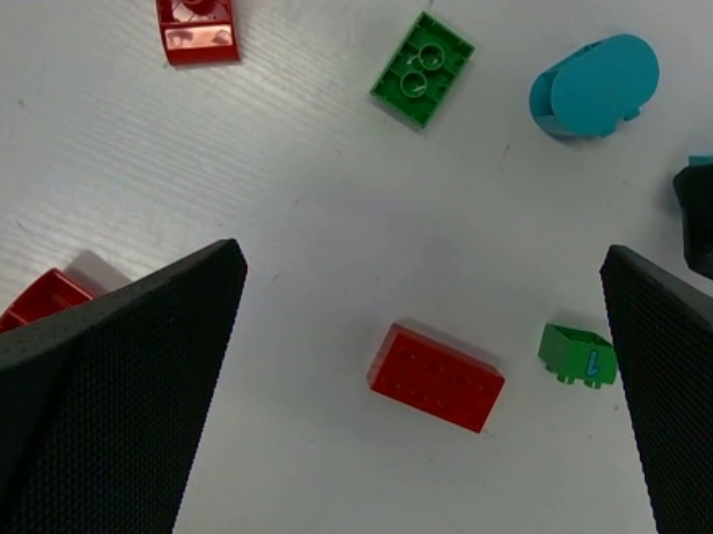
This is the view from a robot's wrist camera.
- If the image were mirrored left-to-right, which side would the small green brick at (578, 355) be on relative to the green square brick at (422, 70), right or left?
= left
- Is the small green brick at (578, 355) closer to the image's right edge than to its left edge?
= yes
